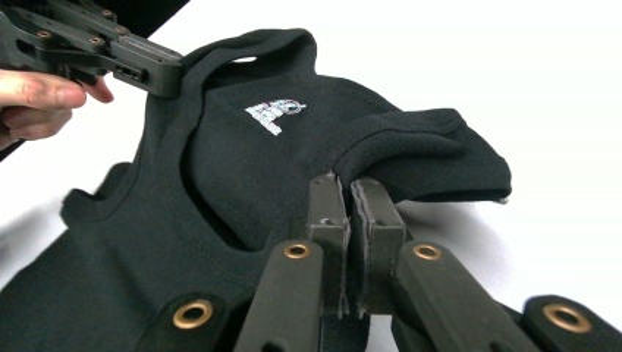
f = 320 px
What's the length of the vector from the surface at (386, 248) to the surface at (352, 94)?

111 mm

How far is the surface at (68, 107) from the surface at (209, 276)?

143 mm

Tell me which of the surface at (386, 248) and the surface at (352, 94) is more distant from the lens.

The surface at (352, 94)

Looking at this photo, what's the depth of the surface at (209, 276)?

201 mm

